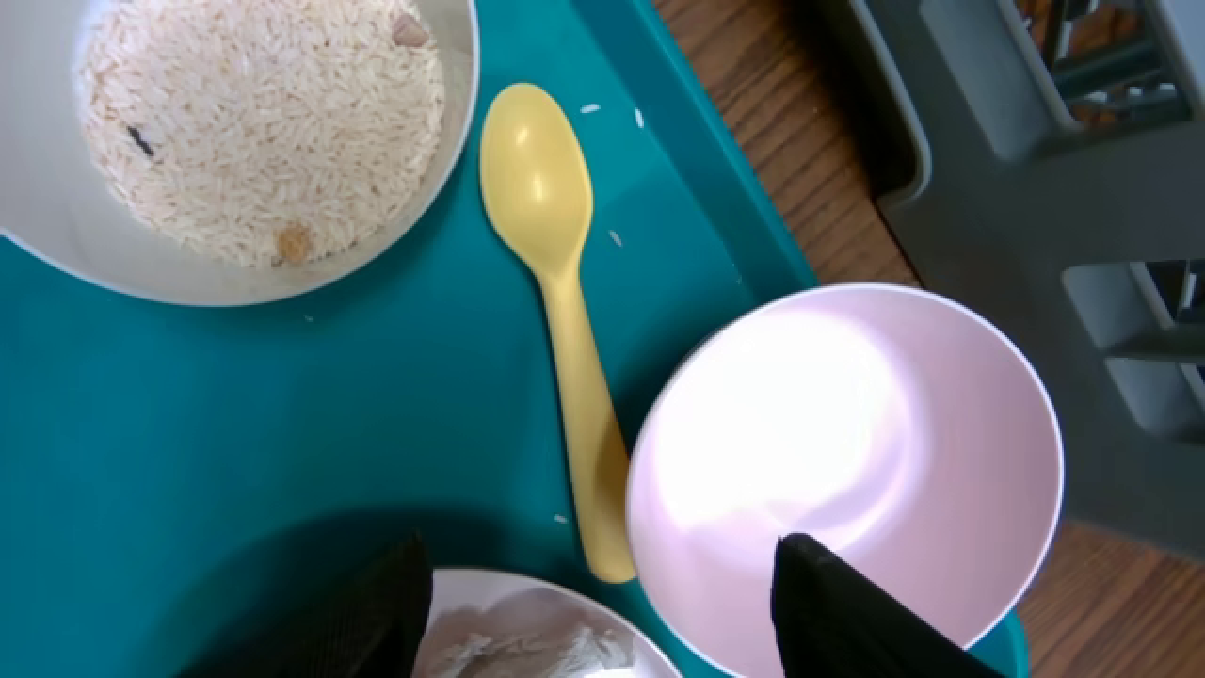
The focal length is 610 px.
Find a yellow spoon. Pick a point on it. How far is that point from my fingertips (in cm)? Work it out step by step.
Where the fingertips would meet: at (598, 556), depth ~ 9.5 cm
Yellow spoon: at (537, 191), depth ~ 18.4 cm
Forward = object depth - fingertip depth = 18.4 - 9.5 = 8.9 cm
Right of the fingertips ~ -1.9 cm
Down from the fingertips ~ -7.8 cm
Straight-line distance = sqrt(forward**2 + right**2 + down**2) = sqrt(8.9**2 + (-1.9)**2 + (-7.8)**2) = 12.0 cm
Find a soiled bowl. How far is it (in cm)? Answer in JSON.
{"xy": [851, 424], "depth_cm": 20.2}
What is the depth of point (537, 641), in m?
0.194
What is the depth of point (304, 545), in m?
0.193
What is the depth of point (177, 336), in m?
0.181
